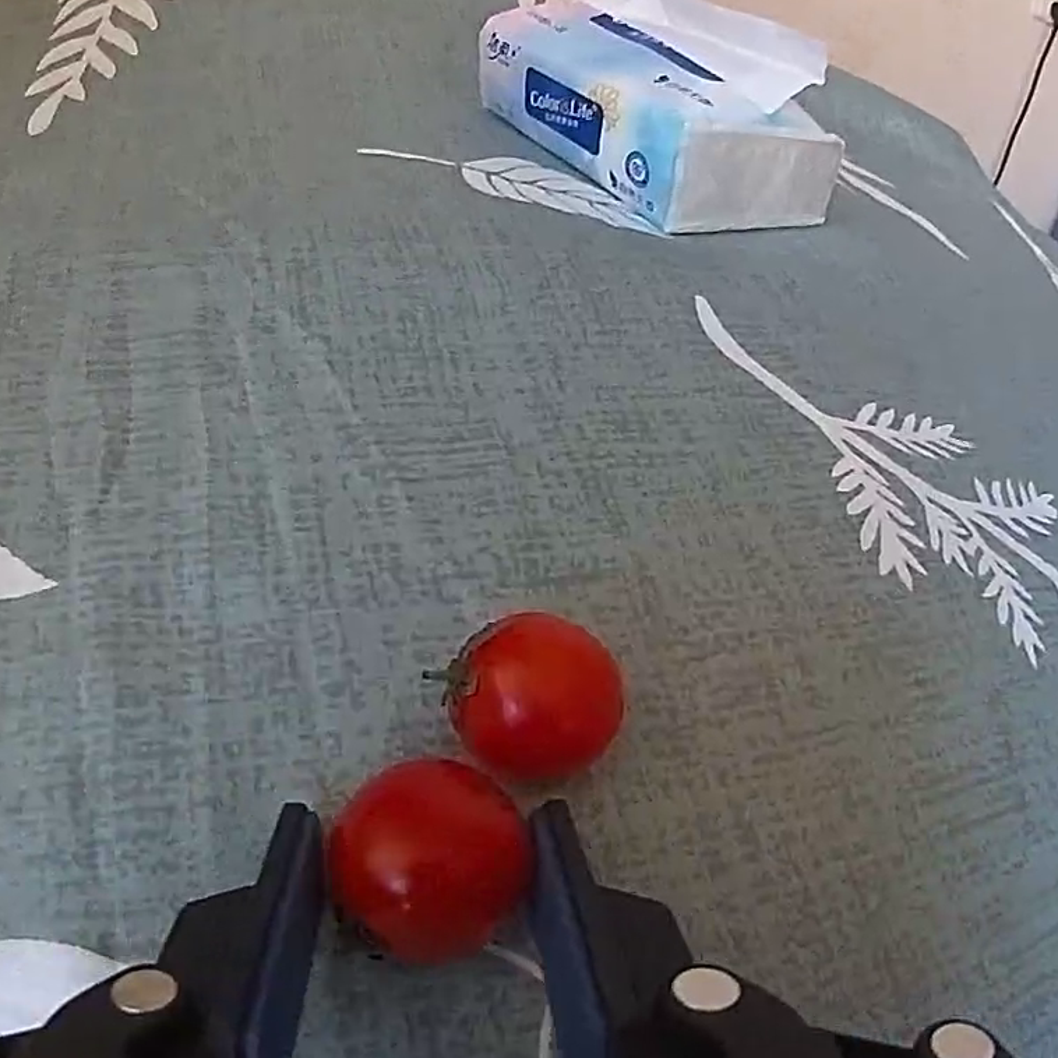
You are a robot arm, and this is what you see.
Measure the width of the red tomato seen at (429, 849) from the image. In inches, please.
Somewhere near 1.0 in.
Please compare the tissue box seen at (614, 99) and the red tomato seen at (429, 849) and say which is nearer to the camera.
That would be the red tomato.
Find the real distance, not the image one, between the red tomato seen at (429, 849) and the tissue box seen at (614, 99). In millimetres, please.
255 mm or so.
